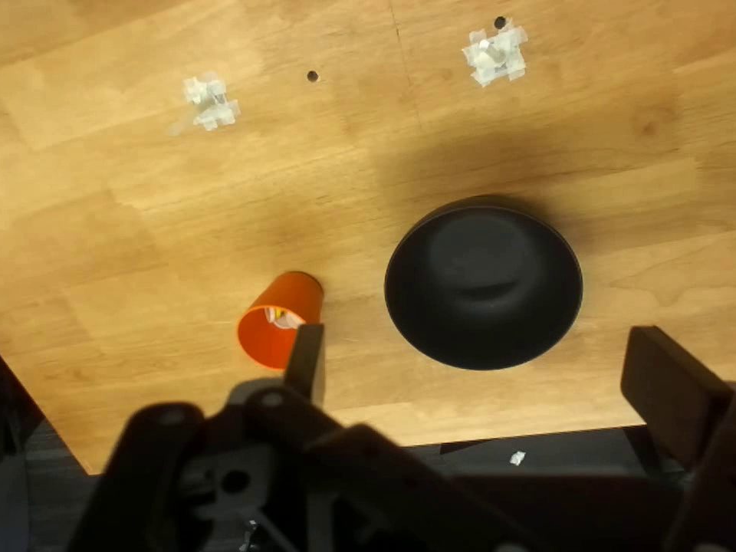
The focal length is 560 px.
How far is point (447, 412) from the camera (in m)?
0.657
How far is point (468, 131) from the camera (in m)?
0.489
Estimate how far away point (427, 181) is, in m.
0.518
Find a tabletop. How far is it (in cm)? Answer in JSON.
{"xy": [119, 183], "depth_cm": 57.0}
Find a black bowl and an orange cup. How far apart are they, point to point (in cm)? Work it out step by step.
Black bowl: at (483, 287), depth ≈ 56.0 cm
Orange cup: at (294, 294), depth ≈ 54.0 cm
Gap in the image plane ≈ 18.6 cm
Depth gap = 56.0 − 54.0 = 2.0 cm
Distance = √(gap in the image plane² + depth gap²) = √(18.6² + 2.0²) = 18.7 cm
